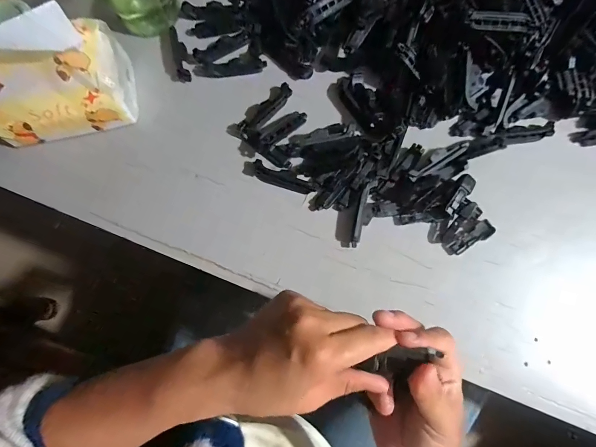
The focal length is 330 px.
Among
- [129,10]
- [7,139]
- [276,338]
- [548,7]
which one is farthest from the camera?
[129,10]

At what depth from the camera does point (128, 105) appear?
37.7cm

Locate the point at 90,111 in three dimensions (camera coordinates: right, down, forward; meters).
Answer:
(-0.225, -0.121, 0.362)

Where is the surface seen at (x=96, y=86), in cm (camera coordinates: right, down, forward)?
(-21.2, -14.4, 35.2)

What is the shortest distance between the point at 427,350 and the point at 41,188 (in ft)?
1.594

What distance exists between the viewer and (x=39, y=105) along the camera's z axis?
35.4cm

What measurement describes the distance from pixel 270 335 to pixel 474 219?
0.262 meters

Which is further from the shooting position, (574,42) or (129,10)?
(129,10)

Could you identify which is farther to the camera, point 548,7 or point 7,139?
point 7,139

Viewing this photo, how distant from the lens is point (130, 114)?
1.256 ft

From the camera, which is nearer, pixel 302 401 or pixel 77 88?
pixel 302 401

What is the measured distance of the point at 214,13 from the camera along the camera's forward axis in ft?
1.371

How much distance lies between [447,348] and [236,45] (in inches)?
15.67

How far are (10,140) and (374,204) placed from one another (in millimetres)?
414

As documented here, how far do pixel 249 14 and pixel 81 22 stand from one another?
0.613ft

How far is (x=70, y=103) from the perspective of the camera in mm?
360

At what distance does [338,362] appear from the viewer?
0.663ft

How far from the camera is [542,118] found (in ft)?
1.242

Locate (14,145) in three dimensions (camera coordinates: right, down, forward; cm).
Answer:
(-32.6, -9.0, 38.4)

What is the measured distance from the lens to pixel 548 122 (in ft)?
1.242

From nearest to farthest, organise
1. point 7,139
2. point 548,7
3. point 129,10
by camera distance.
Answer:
point 548,7 → point 7,139 → point 129,10

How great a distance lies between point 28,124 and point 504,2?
519 mm

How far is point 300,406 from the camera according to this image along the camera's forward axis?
8.55 inches
